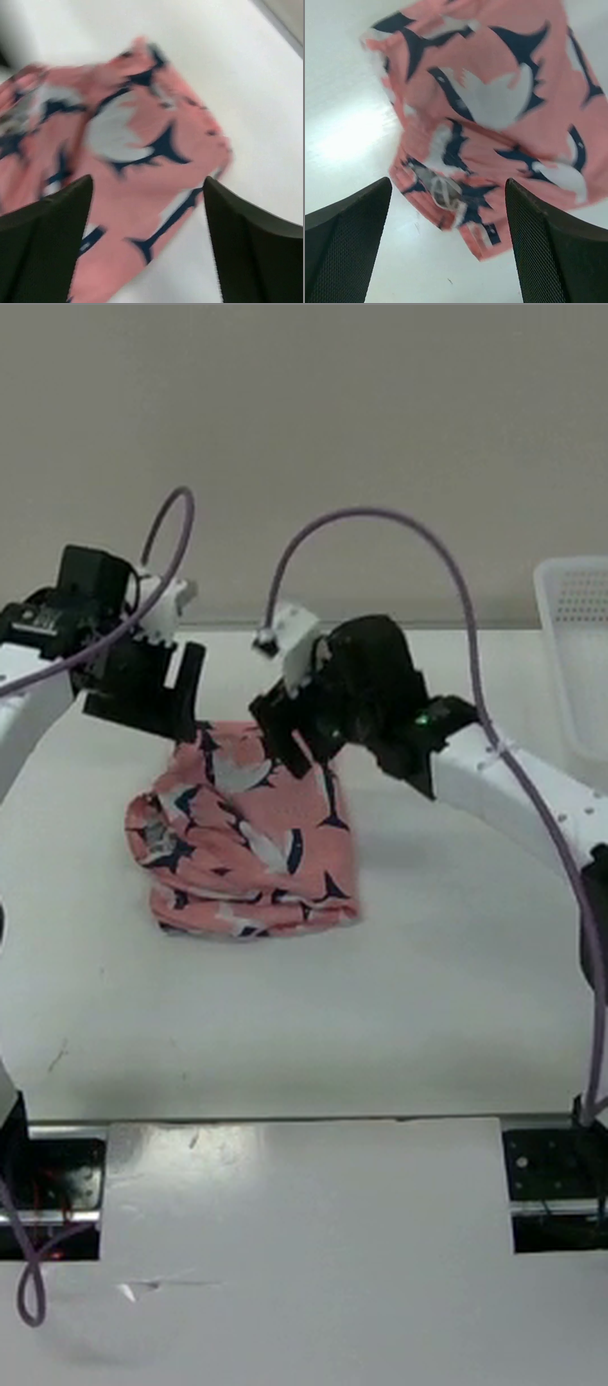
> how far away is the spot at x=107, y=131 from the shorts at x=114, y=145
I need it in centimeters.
1.8 centimeters
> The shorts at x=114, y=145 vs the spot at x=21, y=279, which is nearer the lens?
the spot at x=21, y=279
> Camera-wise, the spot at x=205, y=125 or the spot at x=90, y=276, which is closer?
the spot at x=90, y=276
